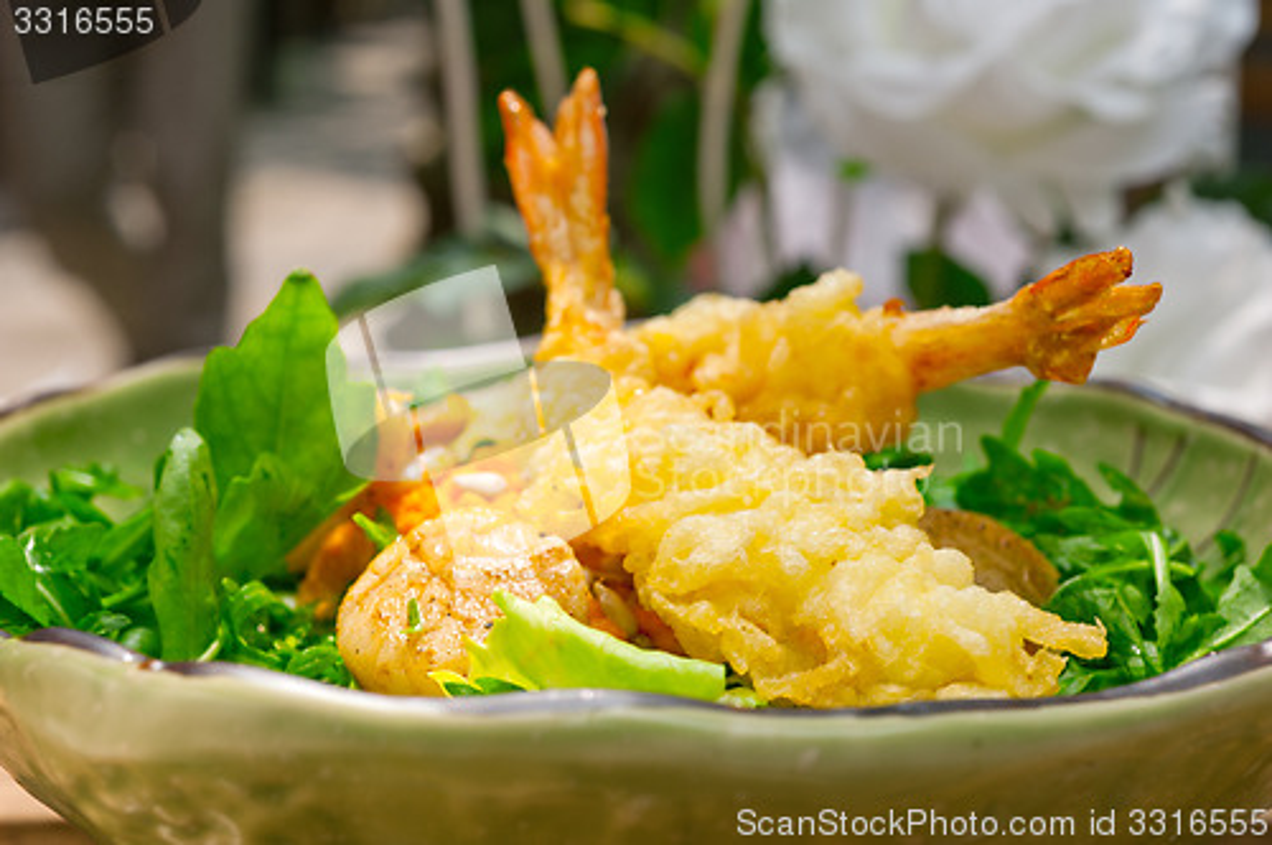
Straight-line distance, the arugula leaf @ (x=273, y=431) to the shrimp tail @ (x=566, y=212): 0.07 m.
In this image, the depth of the arugula leaf @ (x=273, y=431) is roughly 0.35 m.
The shrimp tail @ (x=566, y=212) sits 0.38 m from the camera.
Along its longest axis, the shrimp tail @ (x=566, y=212) measures 0.05 m.
